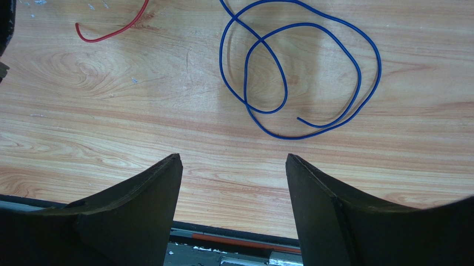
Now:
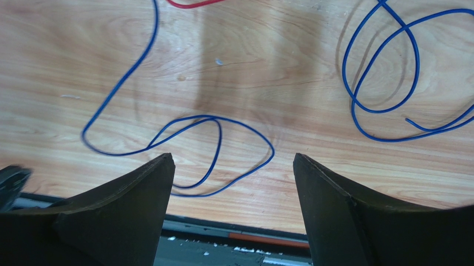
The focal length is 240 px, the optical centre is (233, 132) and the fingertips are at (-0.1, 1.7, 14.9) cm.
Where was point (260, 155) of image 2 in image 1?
[189, 157]
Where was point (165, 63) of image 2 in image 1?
[97, 85]
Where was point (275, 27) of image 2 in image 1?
[168, 50]
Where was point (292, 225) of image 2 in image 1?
[237, 224]
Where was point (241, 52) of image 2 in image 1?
[148, 71]
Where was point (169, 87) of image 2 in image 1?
[104, 103]
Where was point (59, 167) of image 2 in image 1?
[39, 174]
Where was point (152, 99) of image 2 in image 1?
[95, 114]
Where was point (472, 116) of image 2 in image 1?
[354, 112]
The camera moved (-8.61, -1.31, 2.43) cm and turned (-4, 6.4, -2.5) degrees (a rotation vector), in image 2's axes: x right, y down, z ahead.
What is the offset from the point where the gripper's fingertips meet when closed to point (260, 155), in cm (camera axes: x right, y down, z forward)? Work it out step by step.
Same point in image 1: (189, 157)
Lens distortion: small
Without the rotation = (189, 157) rotated by (4, -6.4, 2.5) degrees = (160, 138)
Disparity in x = 160 - 260 = -100 px
Pixels from centre = 160 - 233 = -73 px
Depth = (focal length * move right - pixels from centre * move ahead) / disparity = (240 * (-8.61) - (-73) * 2.43) / (-100) = (-2066.4 - (-177.39)) / (-100) = -1889.01 / (-100) = 18.9 cm
Right of the camera = (x - centre x) * depth / focal length = (260 - 233) * 18.9 / 240 = 2.1 cm
Down from the camera = (y - centre y) * depth / focal length = (155 - 132) * 18.9 / 240 = 1.8 cm
From the fingertips = (right, down, depth) - fingertips = (2.1, 1.8, 18.9) - (-0.1, 1.7, 14.9) = (2.2, 0.1, 4.0) cm
Between the fingers? no
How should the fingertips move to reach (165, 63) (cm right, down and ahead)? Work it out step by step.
Same point in image 1: (97, 85)
Lens distortion: small
Without the rotation = (97, 85) rotated by (4, -6.4, 2.5) degrees = (59, 56)
Disparity in x = 59 - 165 = -106 px
Pixels from centre = 59 - 233 = -174 px
Depth = (focal length * move right - pixels from centre * move ahead) / disparity = (240 * (-8.61) - (-174) * 2.43) / (-106) = (-2066.4 - (-422.82)) / (-106) = -1643.58 / (-106) = 15.5 cm
Right of the camera = (x - centre x) * depth / focal length = (165 - 233) * 15.5 / 240 = -4.4 cm
Down from the camera = (y - centre y) * depth / focal length = (63 - 132) * 15.5 / 240 = -4.5 cm
From the fingertips = (right, down, depth) - fingertips = (-4.4, -4.5, 15.5) - (-0.1, 1.7, 14.9) = (-4.3, -6.2, 0.6) cm
Between the fingers? no
